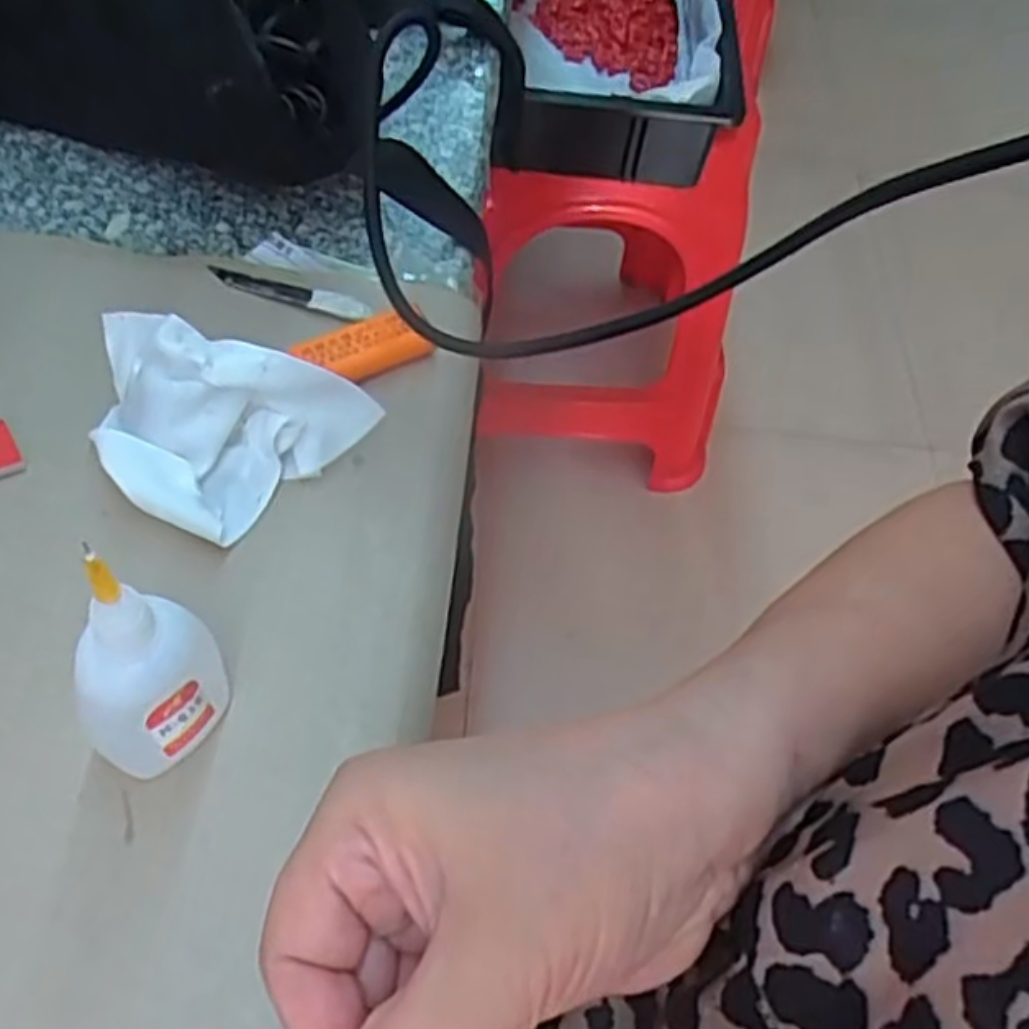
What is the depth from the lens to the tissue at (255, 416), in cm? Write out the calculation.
Edges: (103, 314), (370, 433)
True span across the view ~ 10.9 cm
Span in the image = sqrt((370 - 103)**2 + (433 - 314)**2) = 292 px
Focal length ~ 1010 px
Depth = focal length * true span / span in the image = 1010 * 10.9 / 292 = 37.7 cm
